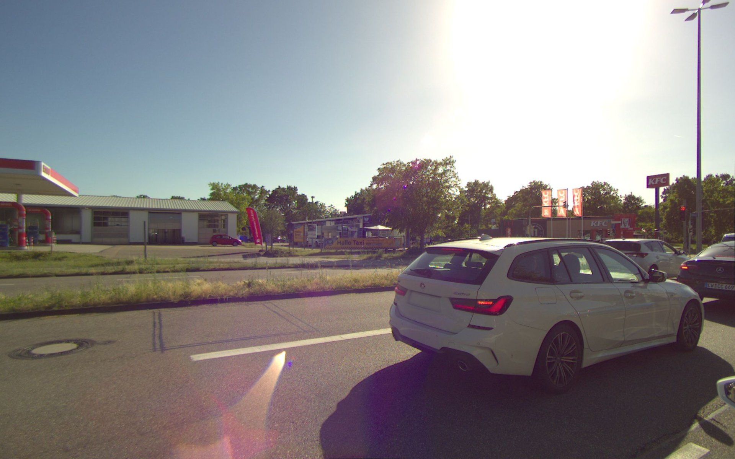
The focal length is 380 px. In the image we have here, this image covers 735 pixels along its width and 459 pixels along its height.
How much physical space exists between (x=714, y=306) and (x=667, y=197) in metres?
66.2

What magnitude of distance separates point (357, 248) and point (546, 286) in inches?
1233

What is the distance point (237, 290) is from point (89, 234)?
49520 mm

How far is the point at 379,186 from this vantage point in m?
34.0

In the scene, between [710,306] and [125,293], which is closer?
[125,293]

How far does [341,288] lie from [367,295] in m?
0.81

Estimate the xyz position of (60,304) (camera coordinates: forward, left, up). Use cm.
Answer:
(672, 552, -124)

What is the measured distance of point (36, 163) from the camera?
26.0 meters

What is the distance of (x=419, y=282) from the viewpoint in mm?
3895

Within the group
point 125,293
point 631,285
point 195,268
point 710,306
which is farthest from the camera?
point 195,268

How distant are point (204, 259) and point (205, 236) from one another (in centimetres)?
3285

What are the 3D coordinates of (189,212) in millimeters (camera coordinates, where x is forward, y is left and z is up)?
(52073, 24966, 2640)

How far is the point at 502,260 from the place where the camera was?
142 inches

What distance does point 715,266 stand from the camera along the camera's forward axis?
7673mm

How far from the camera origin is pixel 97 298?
23.3 feet

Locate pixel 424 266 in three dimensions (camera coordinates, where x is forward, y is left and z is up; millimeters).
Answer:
(3858, -552, -335)

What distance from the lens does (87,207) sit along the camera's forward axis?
4629cm

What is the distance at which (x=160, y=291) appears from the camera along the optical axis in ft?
25.3

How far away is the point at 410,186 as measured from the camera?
3195 cm

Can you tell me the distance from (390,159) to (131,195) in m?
44.4

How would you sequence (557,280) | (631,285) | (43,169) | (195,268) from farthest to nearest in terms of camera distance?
(43,169) > (195,268) > (631,285) > (557,280)

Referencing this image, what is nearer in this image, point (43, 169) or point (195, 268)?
point (195, 268)

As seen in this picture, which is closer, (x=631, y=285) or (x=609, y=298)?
(x=609, y=298)
